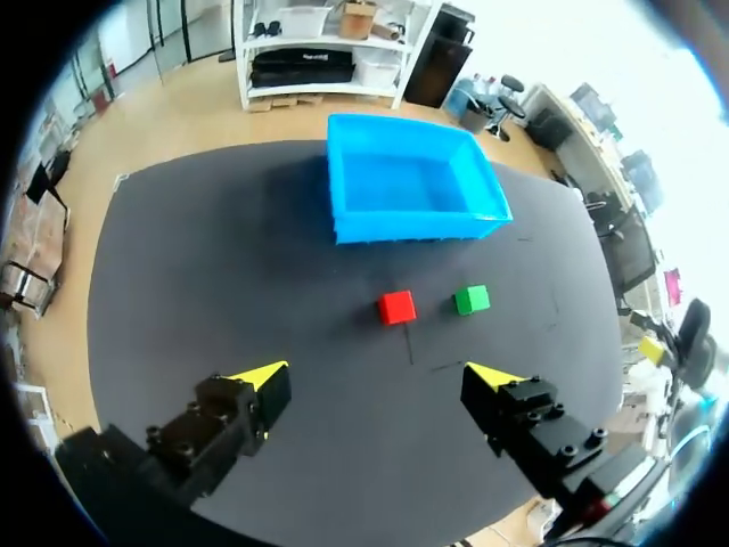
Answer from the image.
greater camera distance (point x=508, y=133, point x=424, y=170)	point x=508, y=133
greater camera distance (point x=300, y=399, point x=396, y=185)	point x=396, y=185
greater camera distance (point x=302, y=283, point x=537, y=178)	point x=537, y=178
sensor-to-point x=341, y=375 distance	23.9 centimeters
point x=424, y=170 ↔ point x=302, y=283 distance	25.3 centimeters
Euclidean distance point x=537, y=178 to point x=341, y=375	60.3 centimeters
